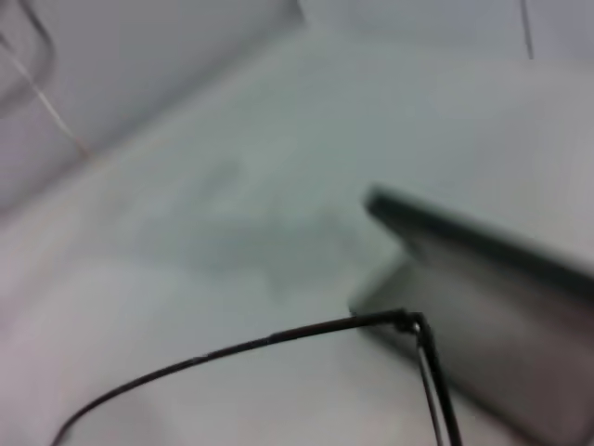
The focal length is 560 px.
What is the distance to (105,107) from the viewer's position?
31.25 inches

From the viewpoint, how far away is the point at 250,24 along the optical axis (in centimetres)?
88.9

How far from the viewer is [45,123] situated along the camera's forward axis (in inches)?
30.25

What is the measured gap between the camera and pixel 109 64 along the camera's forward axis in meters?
0.782

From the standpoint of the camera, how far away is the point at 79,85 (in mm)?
764

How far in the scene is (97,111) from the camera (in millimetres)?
788

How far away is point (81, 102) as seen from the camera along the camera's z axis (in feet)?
2.524
